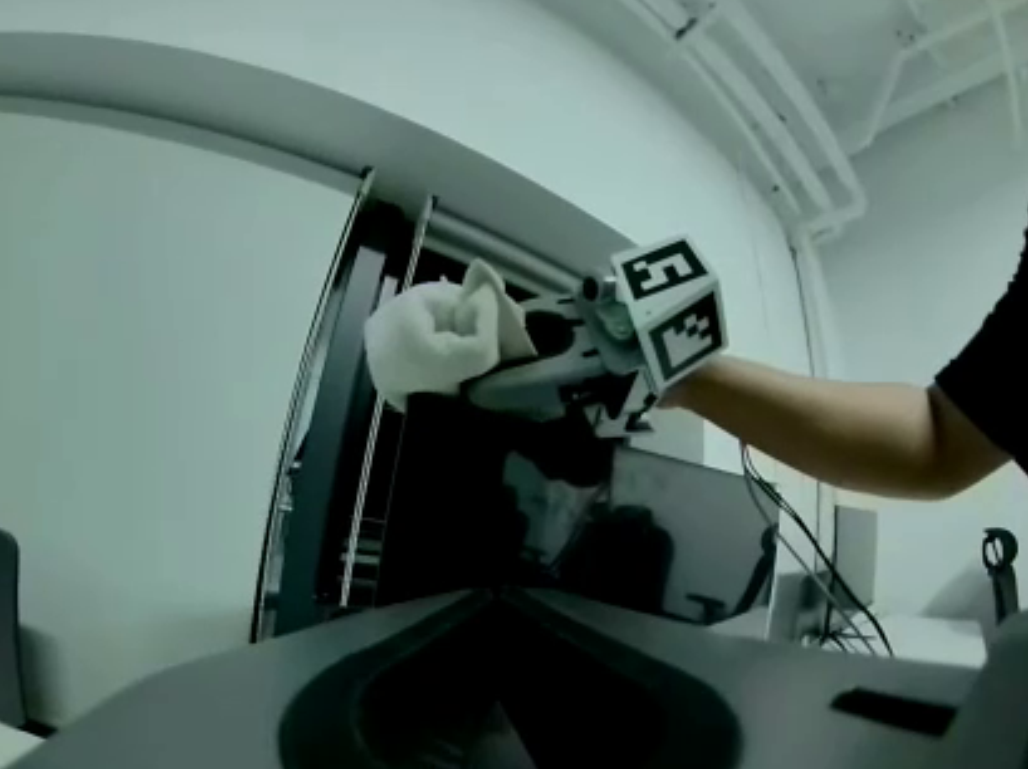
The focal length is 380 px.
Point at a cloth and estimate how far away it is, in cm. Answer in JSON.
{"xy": [428, 332], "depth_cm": 22.5}
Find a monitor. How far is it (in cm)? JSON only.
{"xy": [697, 529], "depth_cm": 39.1}
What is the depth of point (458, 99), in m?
0.636
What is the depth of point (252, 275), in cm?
54.9
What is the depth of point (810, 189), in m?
1.365
